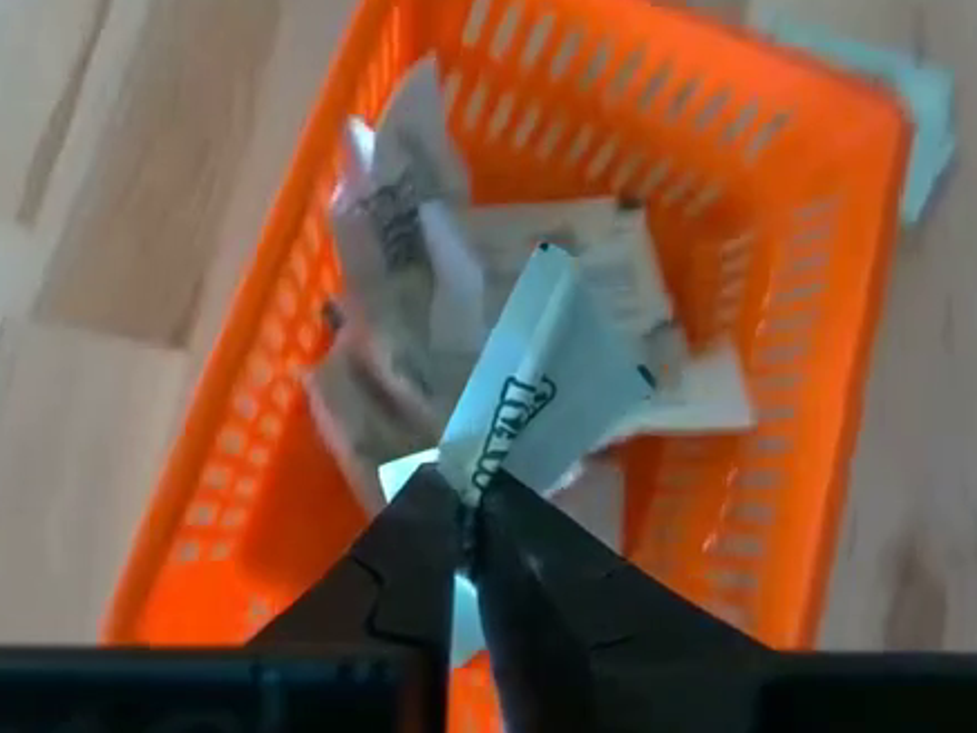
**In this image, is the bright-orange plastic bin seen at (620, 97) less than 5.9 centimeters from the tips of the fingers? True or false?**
False.

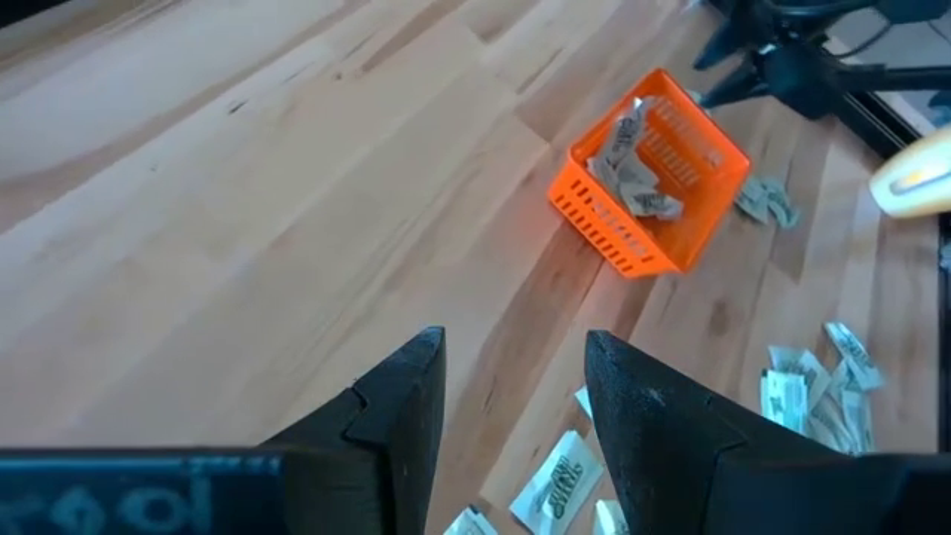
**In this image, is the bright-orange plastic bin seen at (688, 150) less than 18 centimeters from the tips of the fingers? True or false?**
False.

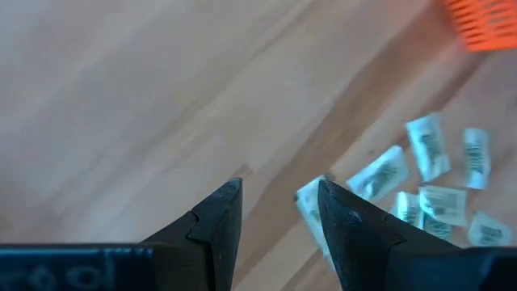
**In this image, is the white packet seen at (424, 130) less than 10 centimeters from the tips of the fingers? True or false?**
False.

